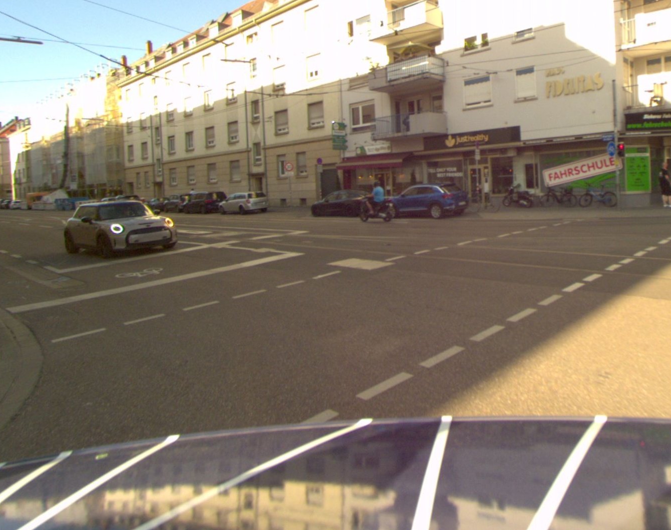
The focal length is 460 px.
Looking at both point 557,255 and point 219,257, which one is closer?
point 557,255

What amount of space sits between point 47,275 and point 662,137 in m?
23.4

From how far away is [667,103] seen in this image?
48.1 ft

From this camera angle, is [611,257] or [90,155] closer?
[611,257]

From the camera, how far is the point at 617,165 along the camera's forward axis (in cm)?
1725

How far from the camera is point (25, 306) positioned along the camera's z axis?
9337 mm

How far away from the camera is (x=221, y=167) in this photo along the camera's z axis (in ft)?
139

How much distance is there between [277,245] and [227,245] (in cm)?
186

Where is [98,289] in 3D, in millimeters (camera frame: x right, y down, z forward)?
(-4317, 353, 10305)

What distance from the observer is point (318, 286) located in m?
8.12

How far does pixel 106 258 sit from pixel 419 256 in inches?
325

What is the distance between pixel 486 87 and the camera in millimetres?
20184

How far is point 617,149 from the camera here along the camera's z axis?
15326 millimetres

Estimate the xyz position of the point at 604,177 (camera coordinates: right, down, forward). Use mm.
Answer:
(11837, -3647, 17805)

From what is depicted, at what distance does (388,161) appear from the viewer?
82.2 feet

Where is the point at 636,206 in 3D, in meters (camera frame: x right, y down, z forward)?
(12.65, -2.22, 16.87)

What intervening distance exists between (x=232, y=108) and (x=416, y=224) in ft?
91.3

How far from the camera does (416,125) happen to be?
2221 cm

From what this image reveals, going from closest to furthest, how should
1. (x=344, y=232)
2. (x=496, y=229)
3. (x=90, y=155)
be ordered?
(x=496, y=229) → (x=344, y=232) → (x=90, y=155)

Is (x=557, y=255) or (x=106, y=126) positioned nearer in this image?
(x=557, y=255)

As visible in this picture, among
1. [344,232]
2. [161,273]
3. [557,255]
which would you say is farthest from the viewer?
[344,232]

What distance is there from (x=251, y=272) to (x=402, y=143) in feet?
56.9

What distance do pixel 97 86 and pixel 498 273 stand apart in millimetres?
64324
